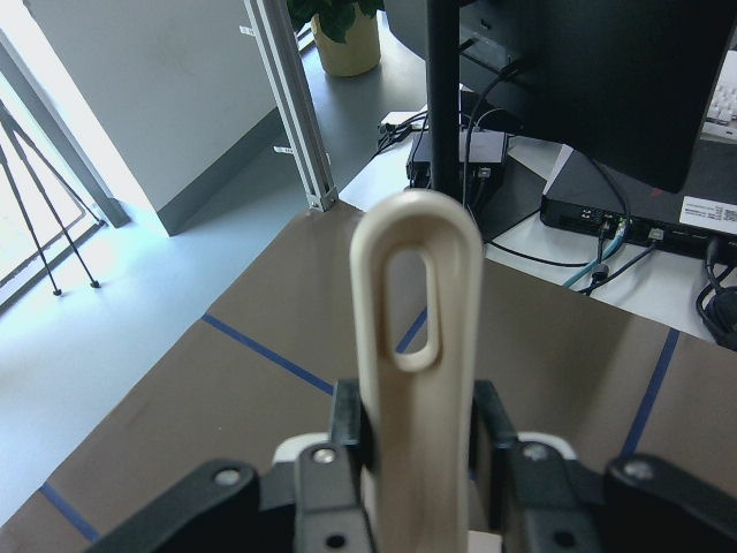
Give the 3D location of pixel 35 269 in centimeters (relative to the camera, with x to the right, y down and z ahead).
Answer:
(-121.4, -2.1, 190.0)

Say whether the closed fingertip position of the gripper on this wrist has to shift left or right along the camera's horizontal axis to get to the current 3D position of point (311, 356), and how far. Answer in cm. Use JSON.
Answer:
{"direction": "left", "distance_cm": 8.4}

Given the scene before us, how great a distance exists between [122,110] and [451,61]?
1374 mm

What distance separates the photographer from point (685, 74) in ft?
1.52

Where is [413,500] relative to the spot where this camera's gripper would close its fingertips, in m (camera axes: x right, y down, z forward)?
(0.000, 0.032, 0.008)

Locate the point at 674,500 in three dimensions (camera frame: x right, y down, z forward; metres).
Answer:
(0.051, 0.039, 0.093)

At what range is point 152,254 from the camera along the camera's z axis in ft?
6.22

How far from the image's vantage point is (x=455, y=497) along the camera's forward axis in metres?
0.16

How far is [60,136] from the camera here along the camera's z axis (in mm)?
1709

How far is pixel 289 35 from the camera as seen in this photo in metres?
0.55

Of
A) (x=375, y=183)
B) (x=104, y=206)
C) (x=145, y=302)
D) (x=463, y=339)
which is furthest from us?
(x=104, y=206)

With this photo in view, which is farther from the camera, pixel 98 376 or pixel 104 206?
pixel 104 206

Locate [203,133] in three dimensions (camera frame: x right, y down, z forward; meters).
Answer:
(-0.619, -0.503, 1.909)

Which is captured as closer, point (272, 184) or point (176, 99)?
point (176, 99)

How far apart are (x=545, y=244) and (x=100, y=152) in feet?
5.02

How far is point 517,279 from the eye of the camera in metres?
0.62

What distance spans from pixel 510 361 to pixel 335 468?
47.5 cm

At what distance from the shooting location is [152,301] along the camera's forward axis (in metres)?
1.76

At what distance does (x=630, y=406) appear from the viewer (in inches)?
19.88

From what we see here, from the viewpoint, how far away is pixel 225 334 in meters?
0.63

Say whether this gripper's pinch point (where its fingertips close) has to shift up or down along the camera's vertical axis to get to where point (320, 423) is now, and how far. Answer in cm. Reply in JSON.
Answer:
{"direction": "down", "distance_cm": 11.2}

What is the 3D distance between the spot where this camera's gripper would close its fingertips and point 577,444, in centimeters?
39.1

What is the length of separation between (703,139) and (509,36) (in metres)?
0.35

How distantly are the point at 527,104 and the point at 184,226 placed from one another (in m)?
1.58

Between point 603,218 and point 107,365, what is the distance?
1.48 metres

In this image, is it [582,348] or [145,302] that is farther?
[145,302]

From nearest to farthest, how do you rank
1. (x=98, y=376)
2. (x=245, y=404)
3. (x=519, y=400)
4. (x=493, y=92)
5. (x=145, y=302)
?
1. (x=519, y=400)
2. (x=245, y=404)
3. (x=493, y=92)
4. (x=98, y=376)
5. (x=145, y=302)
